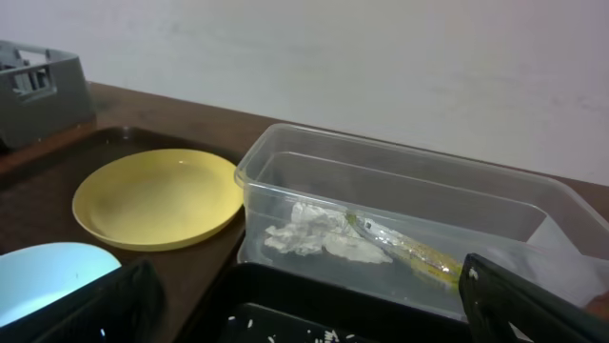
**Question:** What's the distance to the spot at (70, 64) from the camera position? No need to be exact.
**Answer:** 495 mm

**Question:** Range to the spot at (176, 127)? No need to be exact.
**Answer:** 548 mm

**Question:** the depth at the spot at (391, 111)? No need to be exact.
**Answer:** 573 mm

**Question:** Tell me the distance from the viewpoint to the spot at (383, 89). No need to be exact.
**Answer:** 556 mm

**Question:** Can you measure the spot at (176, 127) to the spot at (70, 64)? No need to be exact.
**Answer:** 186 mm

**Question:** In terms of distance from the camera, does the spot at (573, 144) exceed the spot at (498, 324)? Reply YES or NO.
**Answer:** YES

